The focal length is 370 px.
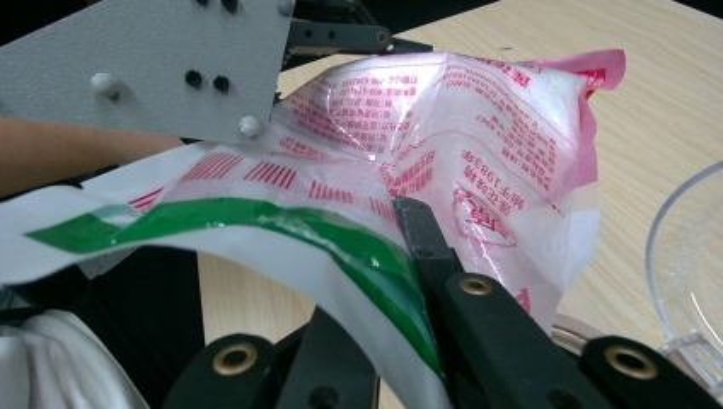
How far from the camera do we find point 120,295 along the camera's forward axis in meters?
0.38

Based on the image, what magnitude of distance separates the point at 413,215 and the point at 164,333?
1.125ft

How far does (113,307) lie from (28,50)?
0.36 metres

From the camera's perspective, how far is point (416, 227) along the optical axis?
0.09 m

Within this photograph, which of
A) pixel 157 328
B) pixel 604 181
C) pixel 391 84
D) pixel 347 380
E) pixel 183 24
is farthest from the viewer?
pixel 157 328

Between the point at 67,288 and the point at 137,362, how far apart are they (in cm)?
12.1

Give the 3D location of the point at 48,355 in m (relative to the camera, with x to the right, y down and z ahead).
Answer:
(-0.244, 0.118, 0.288)

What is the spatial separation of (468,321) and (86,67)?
0.341 feet

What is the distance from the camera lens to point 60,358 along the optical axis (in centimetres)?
28.9

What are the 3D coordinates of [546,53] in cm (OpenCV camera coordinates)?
(20.9, -16.9, 41.4)

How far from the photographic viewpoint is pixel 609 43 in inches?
16.21

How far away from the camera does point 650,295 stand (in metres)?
0.23

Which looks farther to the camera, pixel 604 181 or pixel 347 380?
pixel 604 181

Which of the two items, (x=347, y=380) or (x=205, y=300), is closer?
(x=347, y=380)

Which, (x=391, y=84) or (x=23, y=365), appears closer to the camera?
(x=391, y=84)

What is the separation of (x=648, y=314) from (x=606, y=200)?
0.09 meters

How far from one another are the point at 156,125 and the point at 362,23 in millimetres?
109

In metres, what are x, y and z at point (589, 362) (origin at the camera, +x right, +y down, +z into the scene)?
(0.034, 0.024, 0.056)

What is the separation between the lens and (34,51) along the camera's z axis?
0.08 metres

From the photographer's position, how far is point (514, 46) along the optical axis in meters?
0.43

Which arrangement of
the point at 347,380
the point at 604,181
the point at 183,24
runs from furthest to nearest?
the point at 604,181
the point at 183,24
the point at 347,380

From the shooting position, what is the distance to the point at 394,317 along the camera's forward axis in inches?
2.60

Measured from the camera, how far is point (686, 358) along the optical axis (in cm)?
12.0
